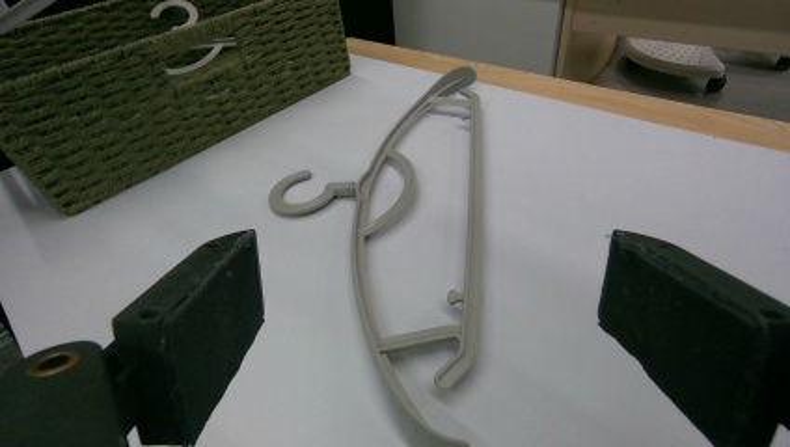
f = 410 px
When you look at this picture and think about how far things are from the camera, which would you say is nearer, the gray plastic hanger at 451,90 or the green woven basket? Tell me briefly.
The closer one is the green woven basket.

